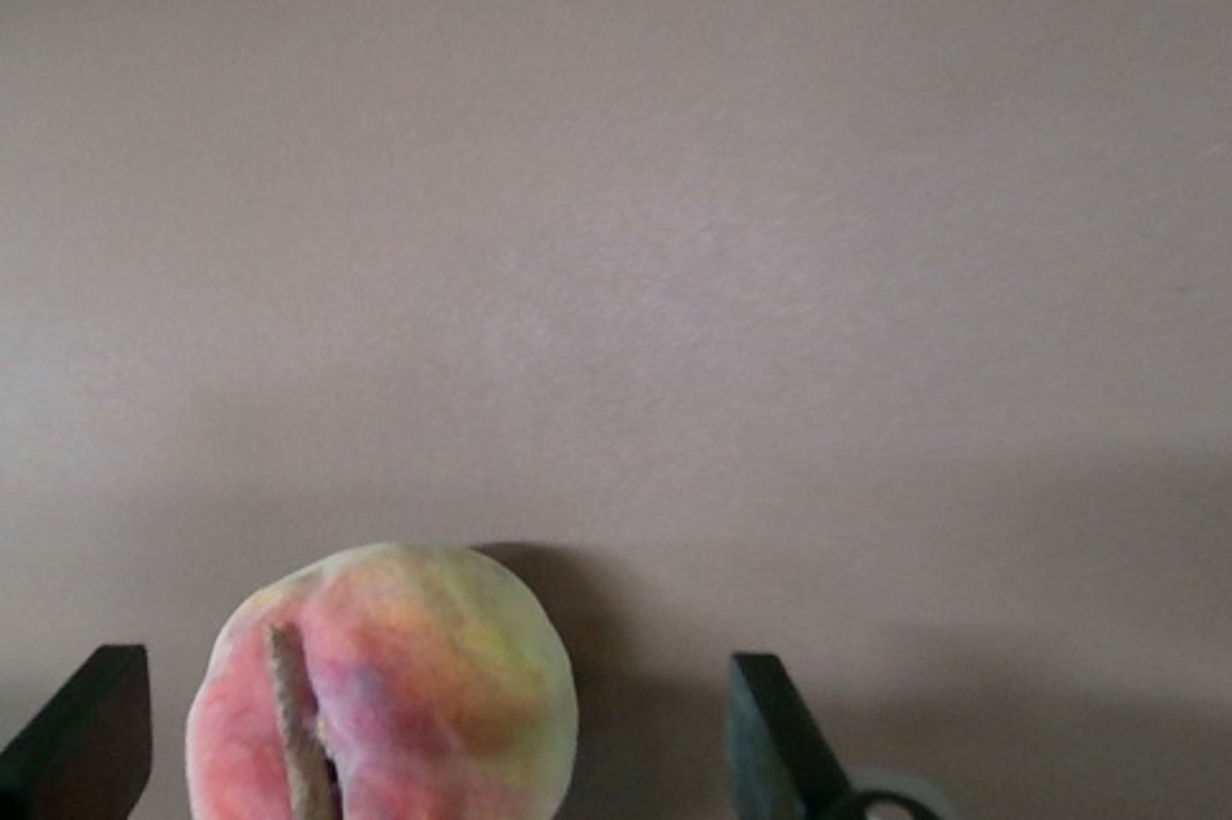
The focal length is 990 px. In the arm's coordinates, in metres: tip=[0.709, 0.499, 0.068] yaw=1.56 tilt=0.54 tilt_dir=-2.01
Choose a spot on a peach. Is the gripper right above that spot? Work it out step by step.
Peach: pixel (384, 717)
Where the gripper would land: (503, 648)
Error right in the picture: about -0.017 m
Error up in the picture: about -0.010 m
Picture right, in the arm's axes = (cos(yaw), sin(yaw)) = (cos(1.56), sin(1.56)) = (0.011, 1.000)
Picture up, in the arm's axes = (-sin(yaw), cos(yaw)) = (-1.000, 0.011)
Move = error right * picture right + error up * picture up = -0.017 * (0.011, 1.000) + (-0.010) * (-1.000, 0.011) = (0.010, -0.017) m
Goal = tip + move = (0.709, 0.499) + (0.010, -0.017) = (0.719, 0.482) m
Distance to move = sqrt(0.010^2 + (-0.017)^2) = 0.01972 m
Lined up (within 0.02 m)? 0.01972 < 0.02, so yes
